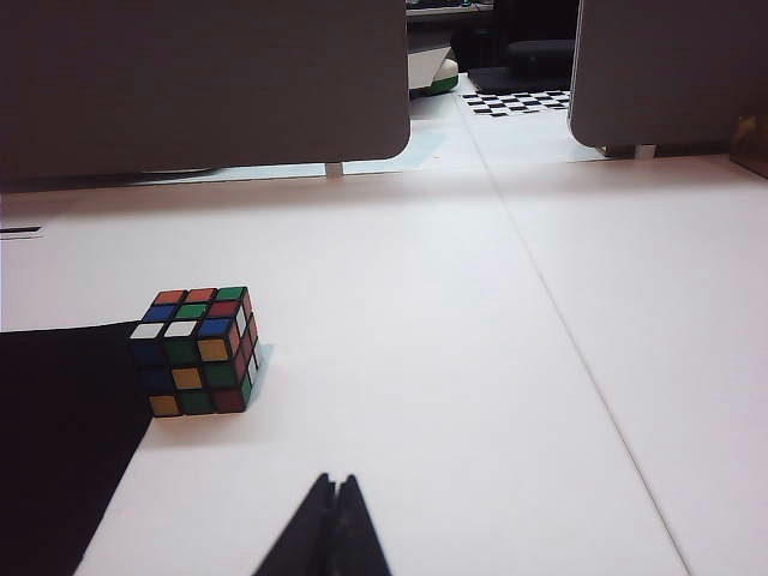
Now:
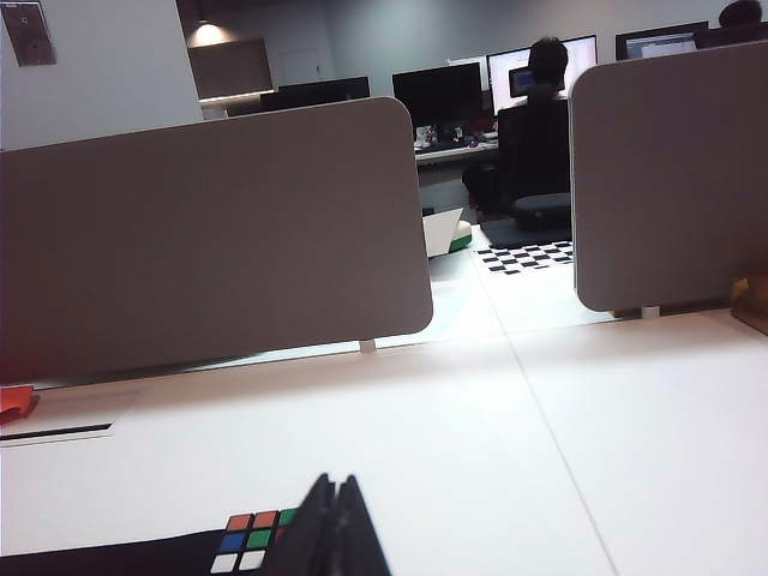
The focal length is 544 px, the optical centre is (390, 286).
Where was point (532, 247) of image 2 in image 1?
[522, 94]
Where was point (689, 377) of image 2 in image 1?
[681, 210]
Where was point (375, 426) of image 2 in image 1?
[336, 241]
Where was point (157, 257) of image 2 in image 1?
[90, 38]
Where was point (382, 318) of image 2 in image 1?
[353, 141]
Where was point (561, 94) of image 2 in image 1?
out of view
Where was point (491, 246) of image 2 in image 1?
[478, 91]
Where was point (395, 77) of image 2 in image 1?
out of view
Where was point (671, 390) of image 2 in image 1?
[660, 221]
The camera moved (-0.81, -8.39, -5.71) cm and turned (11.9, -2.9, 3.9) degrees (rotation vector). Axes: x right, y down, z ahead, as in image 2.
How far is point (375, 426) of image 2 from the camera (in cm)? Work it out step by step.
Same point in image 1: (336, 241)
Lens distortion: small
Without the rotation = (336, 241) rotated by (-11.9, 2.9, -3.9) degrees = (364, 357)
Shift in y = 357 − 426 = -69 px
Pixels from centre = 357 − 286 = 71 px
Depth = (focal length × move down − pixels from centre × move ahead) / shift = (544 × (-8.39) − 71 × (-5.71)) / (-69) = (-4564.16 − (-405.41)) / (-69) = -4158.75 / (-69) = 60.3 cm
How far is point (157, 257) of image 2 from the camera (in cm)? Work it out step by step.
Same point in image 1: (90, 38)
Lens distortion: small
Without the rotation = (90, 38) rotated by (-11.9, 2.9, -3.9) degrees = (132, 186)
Shift in y = 186 − 257 = -71 px
Pixels from centre = 186 − 286 = -100 px
Depth = (focal length × move down − pixels from centre × move ahead) / shift = (544 × (-8.39) − (-100) × (-5.71)) / (-71) = (-4564.16 − 571) / (-71) = -5135.16 / (-71) = 72.3 cm
